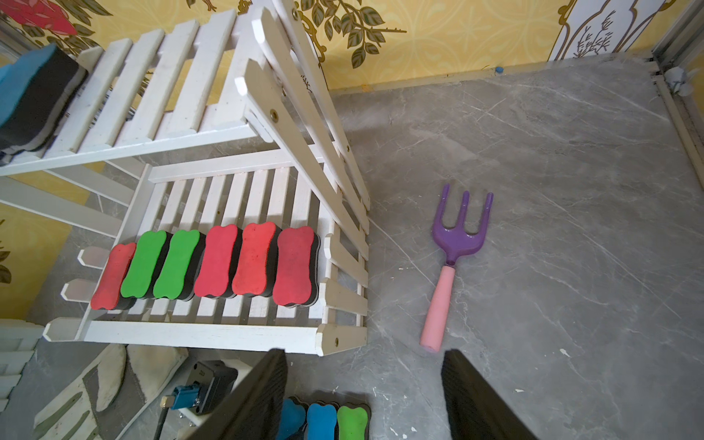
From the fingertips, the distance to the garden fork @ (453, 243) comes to 29.1 cm.
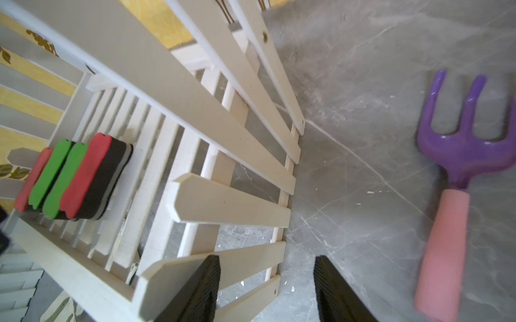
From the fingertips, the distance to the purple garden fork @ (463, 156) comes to 21.1 cm.
